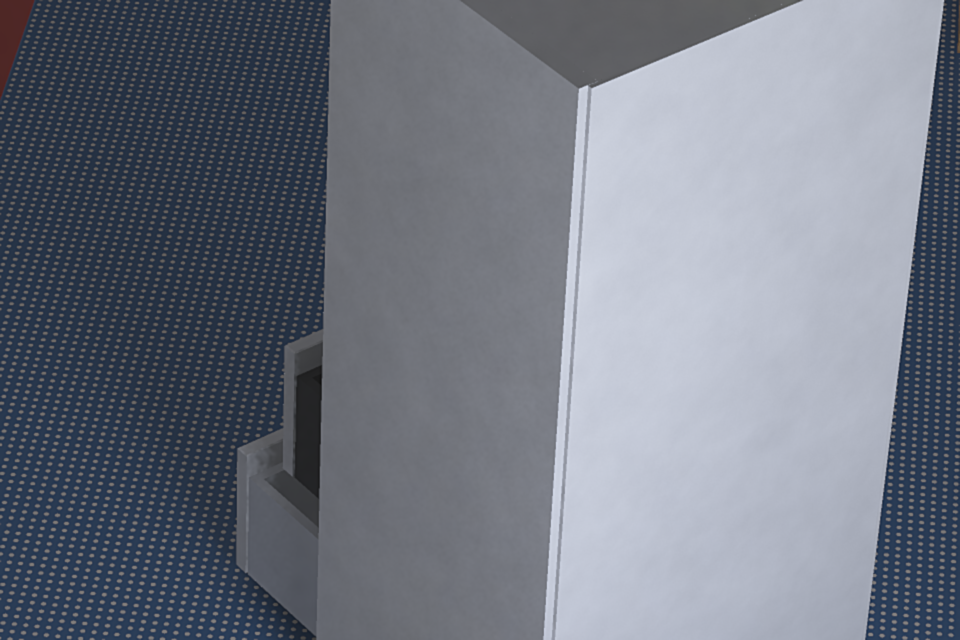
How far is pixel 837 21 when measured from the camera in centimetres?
281.0

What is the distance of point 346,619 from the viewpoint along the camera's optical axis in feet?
10.419

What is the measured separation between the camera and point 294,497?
3.304m

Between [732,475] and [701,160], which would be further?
[732,475]

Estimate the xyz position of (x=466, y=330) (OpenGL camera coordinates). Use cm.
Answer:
(-0.9, -0.7, -289.7)

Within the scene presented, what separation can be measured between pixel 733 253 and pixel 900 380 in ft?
2.405

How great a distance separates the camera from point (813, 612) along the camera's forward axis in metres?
3.145

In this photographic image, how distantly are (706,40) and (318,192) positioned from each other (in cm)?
105.0

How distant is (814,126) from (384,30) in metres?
0.285

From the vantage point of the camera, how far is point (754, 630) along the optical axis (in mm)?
3109

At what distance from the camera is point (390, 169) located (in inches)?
114.23

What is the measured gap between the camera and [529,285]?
2.814m

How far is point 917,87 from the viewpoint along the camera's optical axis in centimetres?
290.1

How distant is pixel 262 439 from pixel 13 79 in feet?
2.315

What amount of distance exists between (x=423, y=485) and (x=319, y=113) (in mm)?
880

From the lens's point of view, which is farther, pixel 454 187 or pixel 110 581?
pixel 110 581

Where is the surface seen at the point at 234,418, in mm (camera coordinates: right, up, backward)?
(-195, -78, -3499)

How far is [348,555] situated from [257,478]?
158mm

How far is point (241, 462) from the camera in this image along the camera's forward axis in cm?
326.8

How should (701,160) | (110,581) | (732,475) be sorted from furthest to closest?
(110,581)
(732,475)
(701,160)

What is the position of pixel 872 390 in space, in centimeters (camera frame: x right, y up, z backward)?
(27.1, -4.9, -304.9)

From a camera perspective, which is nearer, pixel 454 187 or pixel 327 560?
pixel 454 187

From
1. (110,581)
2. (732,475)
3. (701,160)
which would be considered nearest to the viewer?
(701,160)
